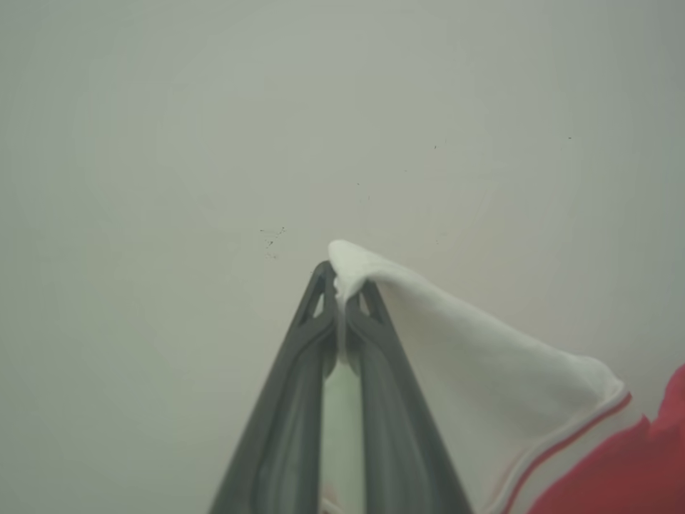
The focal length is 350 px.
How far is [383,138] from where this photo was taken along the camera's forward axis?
35.2 cm

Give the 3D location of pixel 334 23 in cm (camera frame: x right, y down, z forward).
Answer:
(-0.8, -23.8, 34.3)

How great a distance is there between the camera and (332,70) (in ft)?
1.132

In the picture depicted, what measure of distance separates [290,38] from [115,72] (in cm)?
17.1

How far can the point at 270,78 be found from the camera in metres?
0.339

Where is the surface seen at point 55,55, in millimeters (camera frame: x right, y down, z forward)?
(-273, -192, 318)

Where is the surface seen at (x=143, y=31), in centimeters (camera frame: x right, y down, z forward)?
(-19.2, -21.8, 32.6)

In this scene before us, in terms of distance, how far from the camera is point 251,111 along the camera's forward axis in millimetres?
338

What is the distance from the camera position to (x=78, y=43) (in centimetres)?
32.0

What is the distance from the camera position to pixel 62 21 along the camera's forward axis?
1.041 feet

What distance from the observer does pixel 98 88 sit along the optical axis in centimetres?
32.5

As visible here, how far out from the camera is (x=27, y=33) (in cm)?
31.4

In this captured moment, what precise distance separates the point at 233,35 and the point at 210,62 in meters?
0.036

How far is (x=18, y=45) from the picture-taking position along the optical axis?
0.314 m
